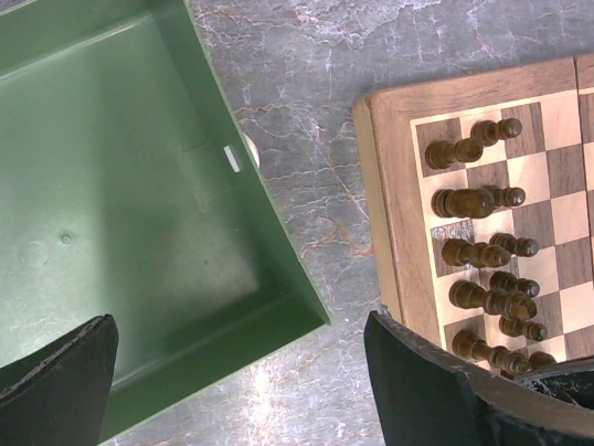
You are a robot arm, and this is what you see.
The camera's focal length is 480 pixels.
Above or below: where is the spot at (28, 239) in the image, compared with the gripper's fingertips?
above
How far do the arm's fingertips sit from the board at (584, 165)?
284 millimetres
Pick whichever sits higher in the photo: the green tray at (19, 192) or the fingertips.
the green tray at (19, 192)
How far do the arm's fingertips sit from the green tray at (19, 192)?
165 millimetres
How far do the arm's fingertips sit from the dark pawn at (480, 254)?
188 millimetres
